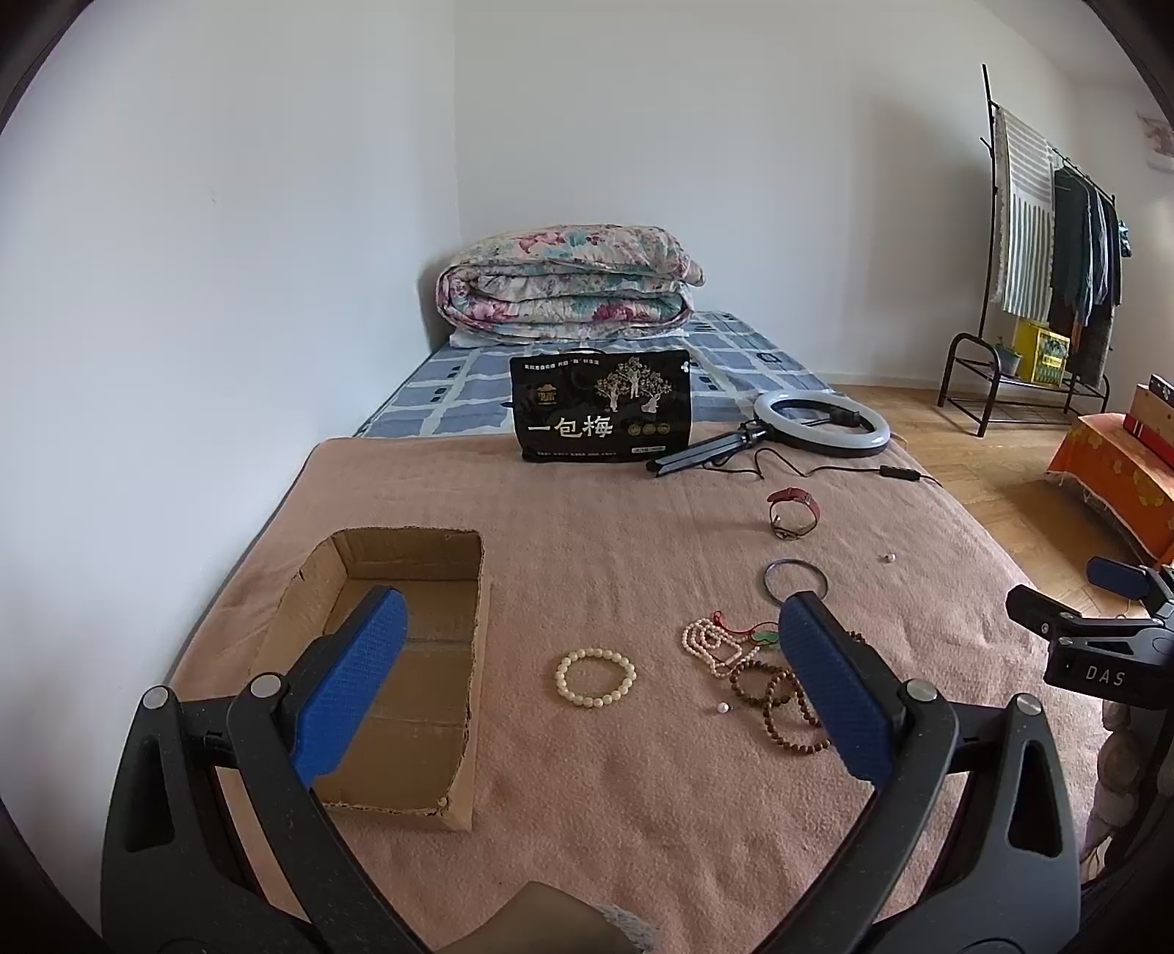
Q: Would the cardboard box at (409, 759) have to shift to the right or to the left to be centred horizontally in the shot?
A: right
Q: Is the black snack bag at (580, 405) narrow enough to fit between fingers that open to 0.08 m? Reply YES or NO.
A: NO
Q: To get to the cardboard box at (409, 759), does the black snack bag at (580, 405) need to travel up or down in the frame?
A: down
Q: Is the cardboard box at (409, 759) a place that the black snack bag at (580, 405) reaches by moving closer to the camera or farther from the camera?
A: closer
